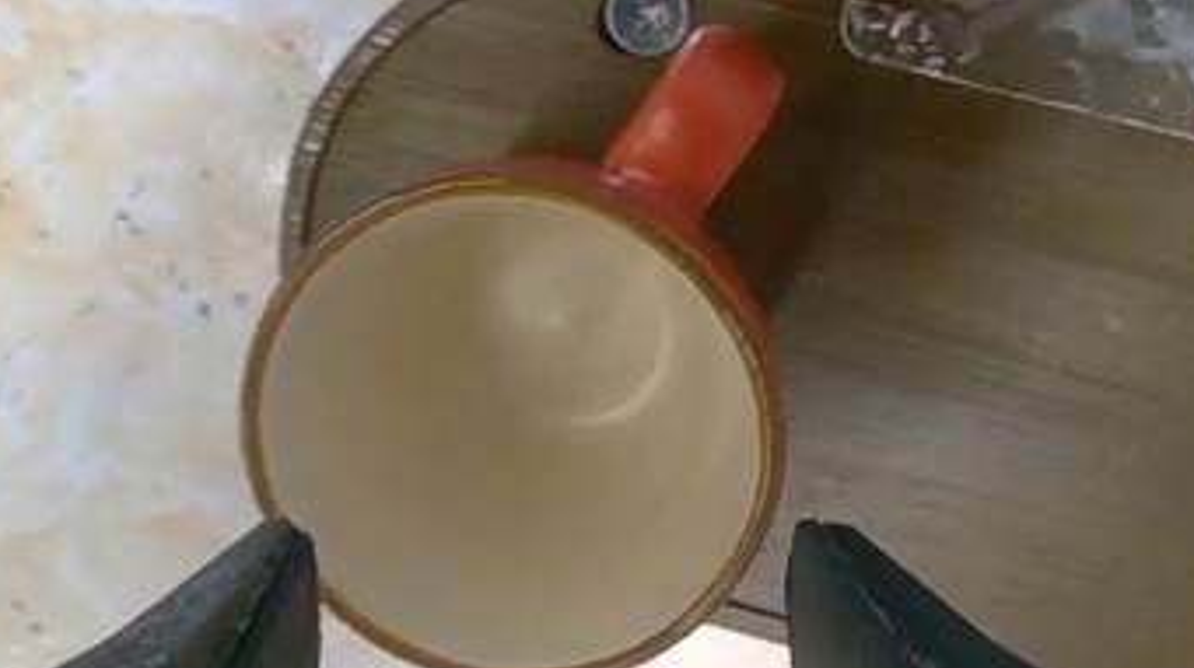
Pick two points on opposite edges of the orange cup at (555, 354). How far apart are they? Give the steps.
Real size ~ 6.1 cm
Opposite edges: (458, 172), (699, 622)
Size in the image = sqrt((699 - 458)**2 + (622 - 172)**2) = 510 px
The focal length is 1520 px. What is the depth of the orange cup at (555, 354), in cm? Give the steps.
Distance = focal length * real size / size in the image = 1520 * 6.1 / 510 = 18.2 cm
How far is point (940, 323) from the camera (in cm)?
22.3
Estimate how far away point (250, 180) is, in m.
0.261
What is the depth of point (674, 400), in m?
0.177
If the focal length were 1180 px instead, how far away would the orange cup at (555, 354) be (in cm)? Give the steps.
Distance = focal length * real size / size in the image = 1180 * 6.1 / 510 = 14.1 cm
